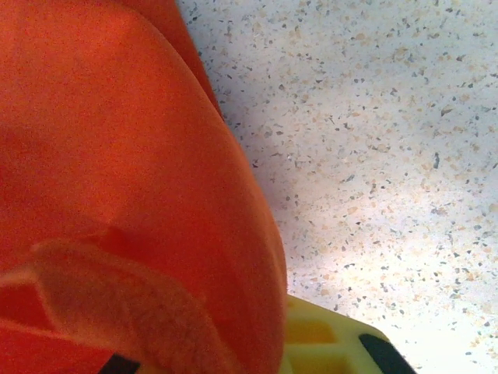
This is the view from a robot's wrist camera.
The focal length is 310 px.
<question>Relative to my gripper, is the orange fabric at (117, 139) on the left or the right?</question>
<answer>left</answer>
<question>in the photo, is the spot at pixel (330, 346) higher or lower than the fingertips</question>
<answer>Lower.</answer>
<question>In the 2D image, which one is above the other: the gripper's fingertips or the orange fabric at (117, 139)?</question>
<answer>The orange fabric at (117, 139).</answer>
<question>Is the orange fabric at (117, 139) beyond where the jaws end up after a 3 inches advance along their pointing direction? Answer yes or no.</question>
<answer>Yes.</answer>
